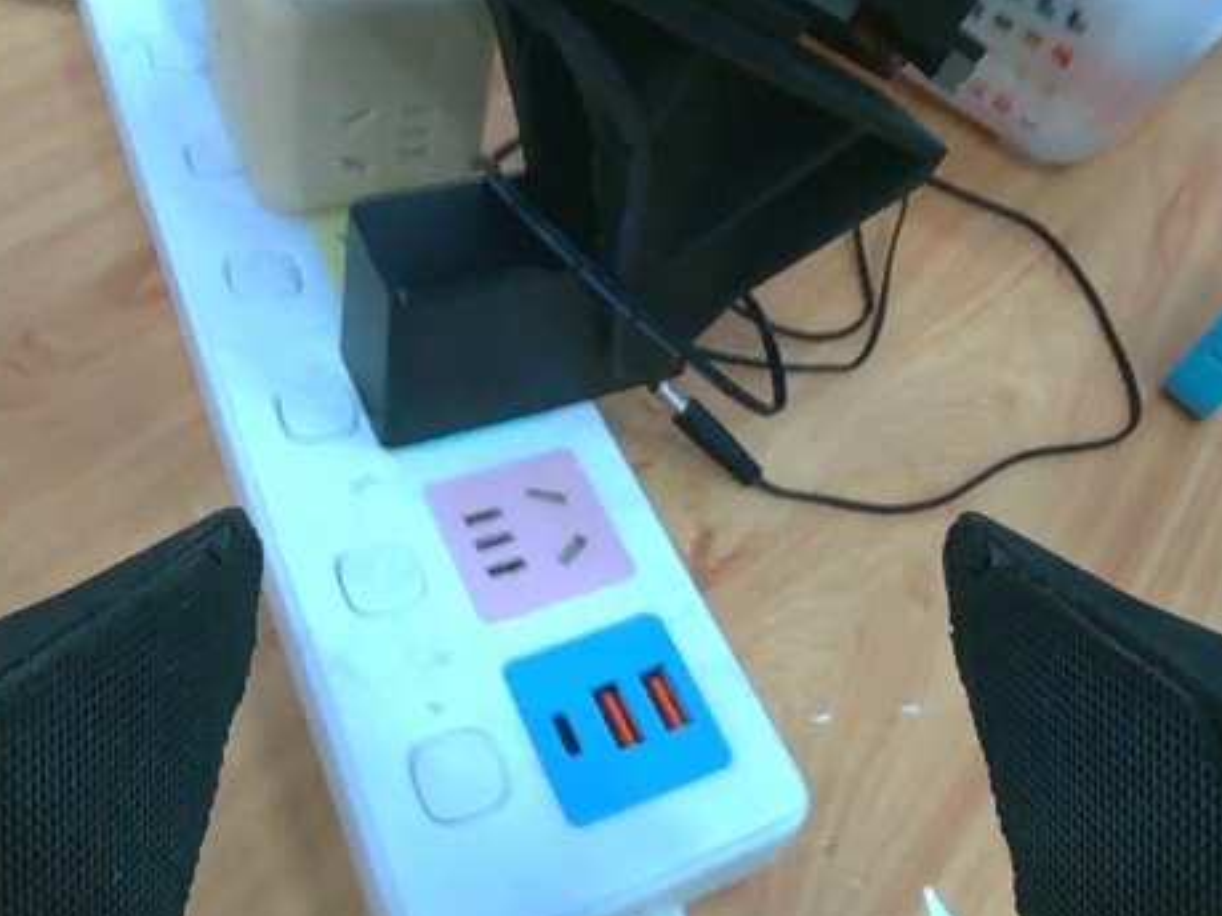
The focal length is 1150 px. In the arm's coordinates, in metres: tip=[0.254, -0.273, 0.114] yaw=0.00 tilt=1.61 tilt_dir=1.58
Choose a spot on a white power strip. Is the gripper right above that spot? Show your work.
White power strip: at (563, 776)
Where the gripper would land: (537, 770)
Gap right in the picture ~ 0.005 m
Gap up in the picture ~ -0.001 m
Picture right, in the arm's axes = (cos(yaw), sin(yaw)) = (cos(0.00), sin(0.00)) = (1.000, 0.000)
Picture up, in the arm's axes = (-sin(yaw), cos(yaw)) = (0.000, 1.000)
Move = gap right * picture right + gap up * picture up = 0.005 * (1.000, 0.000) + (-0.001) * (0.000, 1.000) = (0.005, -0.001) m
New position = tip + move = (0.254, -0.273) + (0.005, -0.001) = (0.259, -0.274) m
Distance to move = sqrt(0.005**2 + (-0.001)**2) = 0.005 m
Lined up (within 0.02 m)? 0.005 < 0.02, so yes
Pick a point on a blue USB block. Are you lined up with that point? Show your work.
Blue USB block: at (618, 717)
Where the gripper would land: (537, 770)
Gap right in the picture ~ 0.015 m
Gap up in the picture ~ 0.012 m
Picture right, in the arm's axes = (cos(yaw), sin(yaw)) = (cos(0.00), sin(0.00)) = (1.000, 0.000)
Picture up, in the arm's axes = (-sin(yaw), cos(yaw)) = (0.000, 1.000)
Move = gap right * picture right + gap up * picture up = 0.015 * (1.000, 0.000) + 0.012 * (0.000, 1.000) = (0.015, 0.012) m
New position = tip + move = (0.254, -0.273) + (0.015, 0.012) = (0.269, -0.261) m
Distance to move = sqrt(0.015**2 + 0.012**2) = 0.019 m
Lined up (within 0.02 m)? 0.019 < 0.02, so yes
